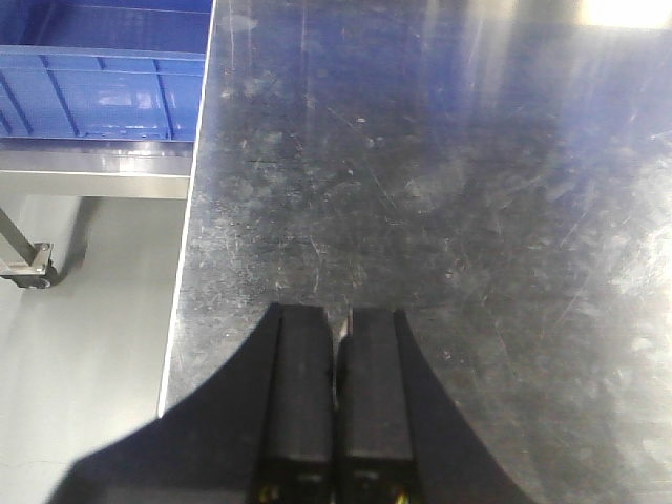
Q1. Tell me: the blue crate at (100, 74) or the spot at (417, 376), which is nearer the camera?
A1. The spot at (417, 376).

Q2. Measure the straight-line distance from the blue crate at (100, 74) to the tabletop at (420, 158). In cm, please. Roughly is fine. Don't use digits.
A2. Fifty-three centimetres.

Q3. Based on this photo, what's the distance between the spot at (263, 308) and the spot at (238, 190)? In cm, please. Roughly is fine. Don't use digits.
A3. Seven centimetres.

